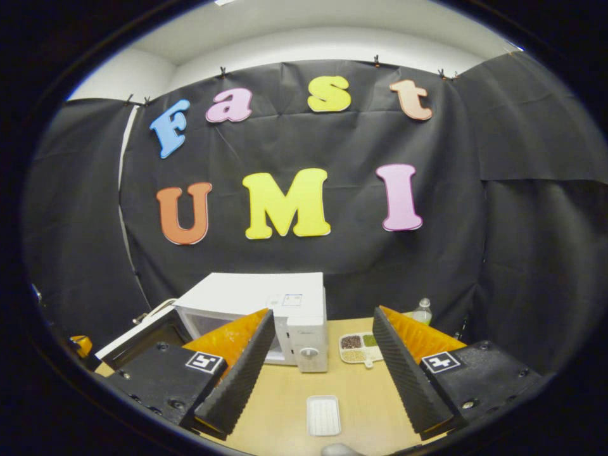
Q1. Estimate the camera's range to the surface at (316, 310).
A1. 43.6 cm

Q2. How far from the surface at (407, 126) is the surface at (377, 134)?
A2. 16.3 cm

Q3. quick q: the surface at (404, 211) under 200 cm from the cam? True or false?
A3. true

